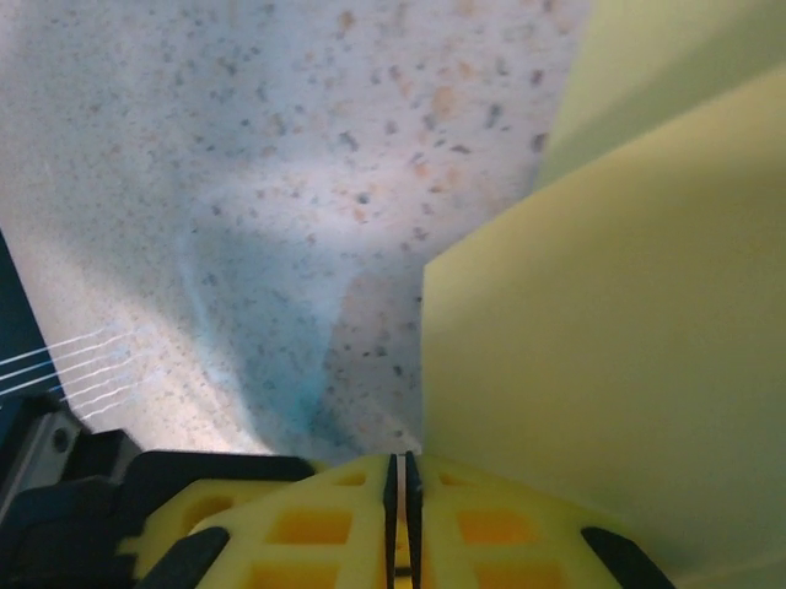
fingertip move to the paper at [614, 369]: Right 2.7 centimeters; up 3.7 centimeters; back 1.7 centimeters.
